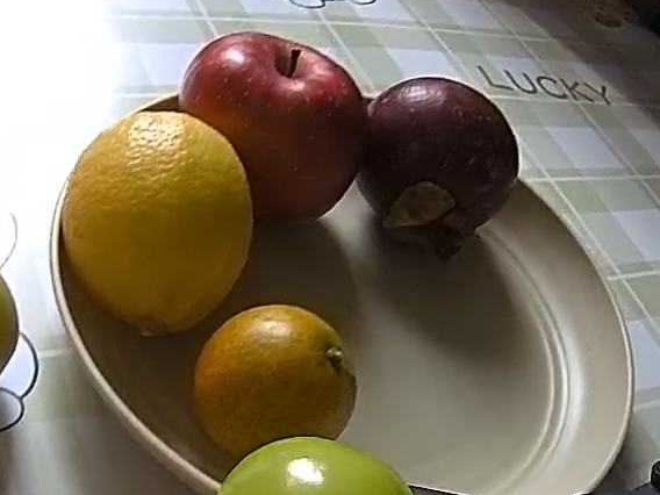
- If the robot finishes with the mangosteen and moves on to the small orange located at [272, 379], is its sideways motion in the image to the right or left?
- left
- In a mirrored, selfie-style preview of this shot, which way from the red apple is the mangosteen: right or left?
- left
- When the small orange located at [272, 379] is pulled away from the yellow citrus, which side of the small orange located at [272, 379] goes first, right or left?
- right
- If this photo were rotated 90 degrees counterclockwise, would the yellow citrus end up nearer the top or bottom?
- bottom
